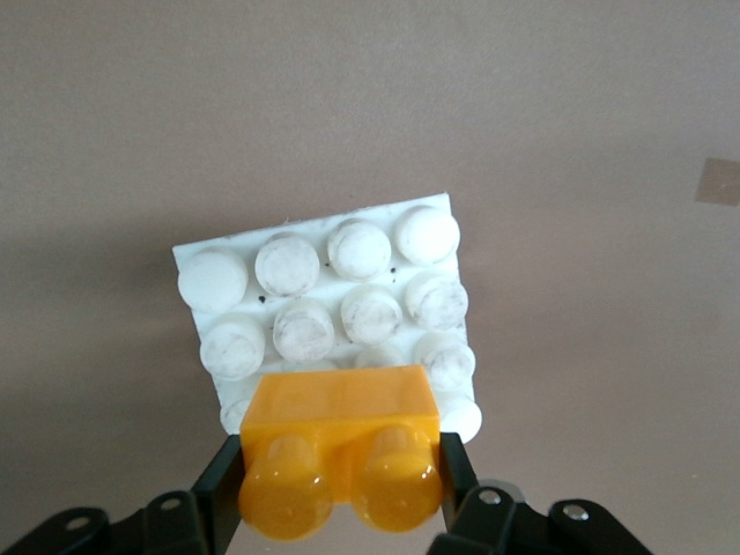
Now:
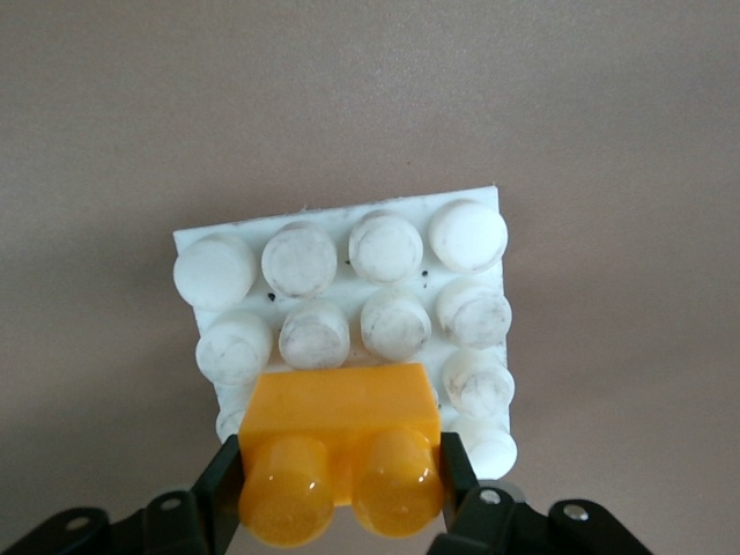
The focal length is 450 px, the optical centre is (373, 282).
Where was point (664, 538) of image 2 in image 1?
hidden
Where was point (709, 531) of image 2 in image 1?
hidden
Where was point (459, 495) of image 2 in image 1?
on the gripper
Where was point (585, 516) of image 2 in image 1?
on the gripper
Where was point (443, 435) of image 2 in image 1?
on the gripper
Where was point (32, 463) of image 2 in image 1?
out of view
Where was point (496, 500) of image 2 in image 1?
on the gripper
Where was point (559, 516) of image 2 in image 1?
on the gripper
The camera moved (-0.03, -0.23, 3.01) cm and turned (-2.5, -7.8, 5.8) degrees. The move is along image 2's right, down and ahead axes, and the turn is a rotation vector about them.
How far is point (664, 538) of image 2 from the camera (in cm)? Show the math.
In image 1: hidden, so can't triangulate
Estimated depth ≈ 23.5 cm
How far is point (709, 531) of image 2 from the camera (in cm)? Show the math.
In image 1: hidden, so can't triangulate
Estimated depth ≈ 23.6 cm
